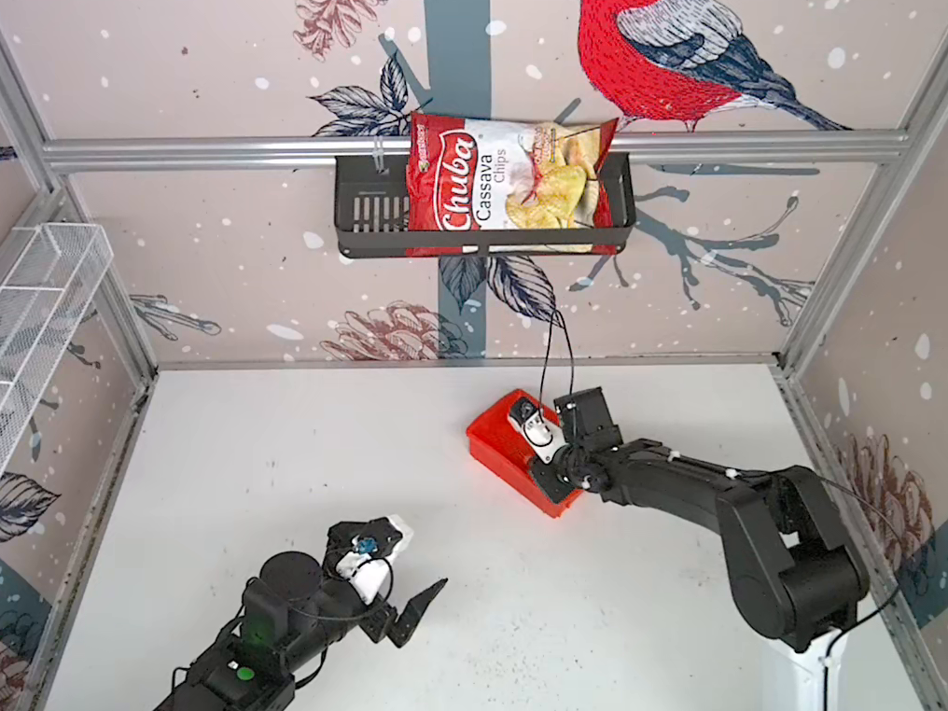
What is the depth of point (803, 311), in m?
1.200
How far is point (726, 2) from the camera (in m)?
0.840
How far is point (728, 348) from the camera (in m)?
1.266
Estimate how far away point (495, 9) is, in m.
0.850
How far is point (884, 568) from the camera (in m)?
1.020
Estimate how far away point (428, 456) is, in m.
1.100
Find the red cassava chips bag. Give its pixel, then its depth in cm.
(467, 173), 88.9 cm
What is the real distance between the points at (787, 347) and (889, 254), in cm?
25.5
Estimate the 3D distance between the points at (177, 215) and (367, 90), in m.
0.362
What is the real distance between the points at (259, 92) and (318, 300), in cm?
35.0
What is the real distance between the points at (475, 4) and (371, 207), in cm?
28.3
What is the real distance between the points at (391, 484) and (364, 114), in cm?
54.4
